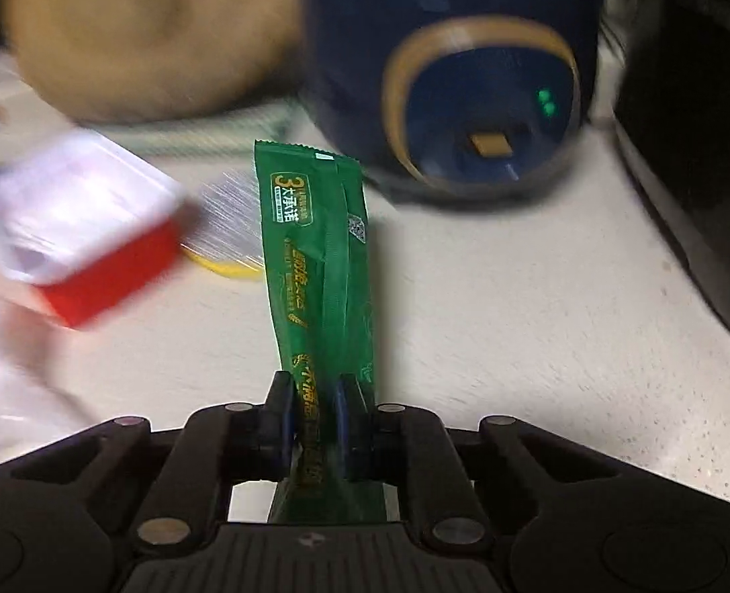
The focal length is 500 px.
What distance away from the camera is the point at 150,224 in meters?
0.268

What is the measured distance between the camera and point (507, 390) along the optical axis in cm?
23.8

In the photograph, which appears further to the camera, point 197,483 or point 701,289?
point 701,289

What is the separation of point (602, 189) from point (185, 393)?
13.06 inches

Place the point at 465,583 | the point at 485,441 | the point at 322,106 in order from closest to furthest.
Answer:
the point at 465,583 → the point at 485,441 → the point at 322,106

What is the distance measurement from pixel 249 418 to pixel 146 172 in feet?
0.818

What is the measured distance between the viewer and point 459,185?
0.302 meters

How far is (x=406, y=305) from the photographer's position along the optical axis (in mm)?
280

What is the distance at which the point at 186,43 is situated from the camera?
0.392 metres

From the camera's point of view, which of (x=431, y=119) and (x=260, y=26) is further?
(x=260, y=26)

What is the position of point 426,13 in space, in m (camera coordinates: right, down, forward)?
(0.035, -0.145, 0.230)

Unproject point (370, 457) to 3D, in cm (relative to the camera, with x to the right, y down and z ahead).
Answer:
(0.1, 3.1, 9.3)

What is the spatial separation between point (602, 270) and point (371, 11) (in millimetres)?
208

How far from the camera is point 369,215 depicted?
0.342m

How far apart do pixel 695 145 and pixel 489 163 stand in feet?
0.448

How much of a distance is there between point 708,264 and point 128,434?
1.006 feet

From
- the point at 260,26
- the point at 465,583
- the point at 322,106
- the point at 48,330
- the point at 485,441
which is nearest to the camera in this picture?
the point at 465,583

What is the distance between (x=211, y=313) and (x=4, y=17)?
0.480 m

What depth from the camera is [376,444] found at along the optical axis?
9.4cm

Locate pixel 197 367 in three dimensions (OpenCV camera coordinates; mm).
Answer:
(-87, 38, 252)

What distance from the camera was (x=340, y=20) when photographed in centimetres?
25.6

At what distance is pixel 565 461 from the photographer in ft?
0.260

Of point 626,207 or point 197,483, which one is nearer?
point 197,483
